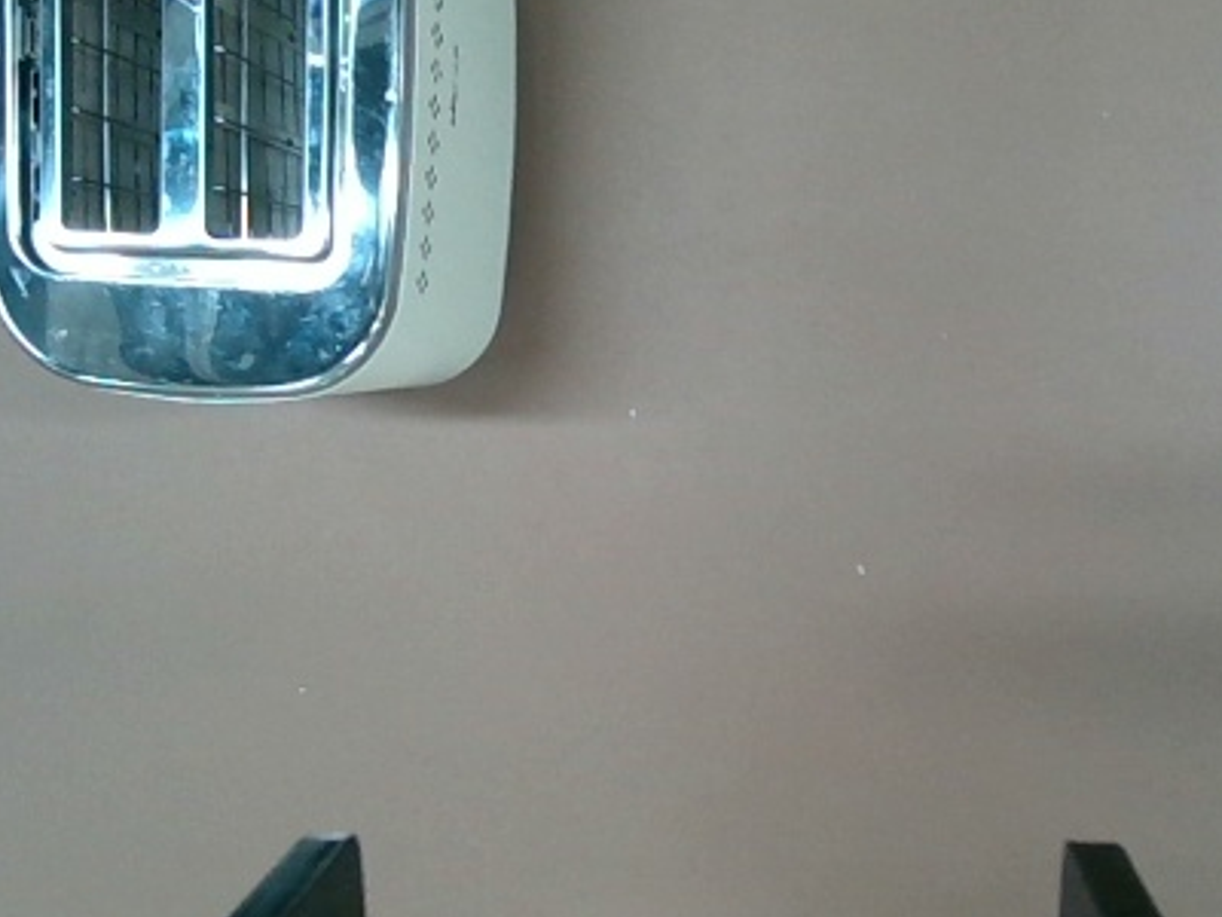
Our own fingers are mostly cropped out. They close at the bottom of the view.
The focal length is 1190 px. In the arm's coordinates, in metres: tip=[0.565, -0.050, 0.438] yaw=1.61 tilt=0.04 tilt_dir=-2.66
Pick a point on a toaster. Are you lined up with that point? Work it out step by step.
Toaster: pixel (248, 1)
Spot straight below the gripper: (781, 539)
Offset right in the image ~ -0.193 m
Offset up in the image ~ 0.226 m
Image right, in the arm's axes = (cos(yaw), sin(yaw)) = (cos(1.61), sin(1.61)) = (-0.039, 0.999)
Image up, in the arm's axes = (-sin(yaw), cos(yaw)) = (-0.999, -0.039)
Move = offset right * image right + offset up * image up = -0.193 * (-0.039, 0.999) + 0.226 * (-0.999, -0.039) = (-0.218, -0.202) m
Target = tip + move = (0.565, -0.050) + (-0.218, -0.202) = (0.347, -0.252) m
Distance to move = sqrt((-0.218)**2 + (-0.202)**2) = 0.297 m
Lined up (within 0.02 m)? 0.297 >= 0.02, so no
